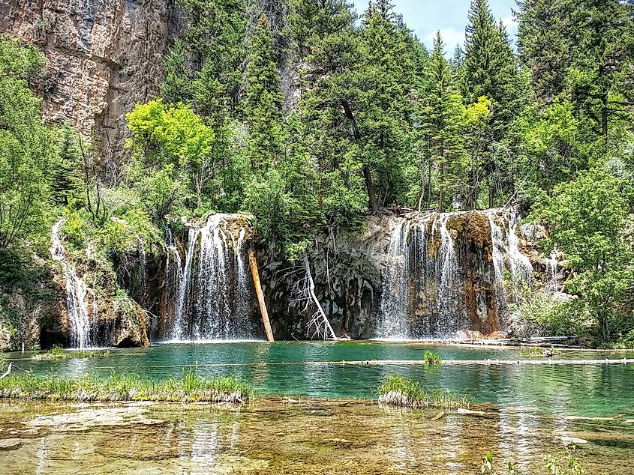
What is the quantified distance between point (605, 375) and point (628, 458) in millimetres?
9058

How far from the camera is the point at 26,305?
76.4 feet

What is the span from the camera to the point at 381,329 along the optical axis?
114 feet

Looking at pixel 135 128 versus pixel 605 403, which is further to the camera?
pixel 135 128

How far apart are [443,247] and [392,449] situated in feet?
89.5

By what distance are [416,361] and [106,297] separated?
51.2 ft

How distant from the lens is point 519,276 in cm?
2844

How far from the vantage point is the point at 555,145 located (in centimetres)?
3719

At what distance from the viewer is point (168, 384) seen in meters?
11.3

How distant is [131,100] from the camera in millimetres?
45188

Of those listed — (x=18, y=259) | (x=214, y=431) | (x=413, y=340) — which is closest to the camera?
(x=214, y=431)

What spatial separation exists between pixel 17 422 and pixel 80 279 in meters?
18.8

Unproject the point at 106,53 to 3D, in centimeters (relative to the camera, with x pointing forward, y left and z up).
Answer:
(4272, 1612, 1408)

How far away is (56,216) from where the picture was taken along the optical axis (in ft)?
96.4

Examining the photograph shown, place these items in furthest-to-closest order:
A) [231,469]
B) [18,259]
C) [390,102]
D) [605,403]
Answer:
[390,102]
[18,259]
[605,403]
[231,469]

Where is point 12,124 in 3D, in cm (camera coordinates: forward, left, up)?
(2466, 1344, 498)

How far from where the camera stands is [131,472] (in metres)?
5.92

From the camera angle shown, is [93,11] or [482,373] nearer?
[482,373]

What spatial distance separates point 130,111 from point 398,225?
2410 cm

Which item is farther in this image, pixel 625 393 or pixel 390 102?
pixel 390 102

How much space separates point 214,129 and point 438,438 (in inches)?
1551

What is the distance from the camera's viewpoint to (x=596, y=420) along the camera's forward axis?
29.6ft

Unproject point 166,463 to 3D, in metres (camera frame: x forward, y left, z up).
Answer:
(6.32, 1.71, -2.56)
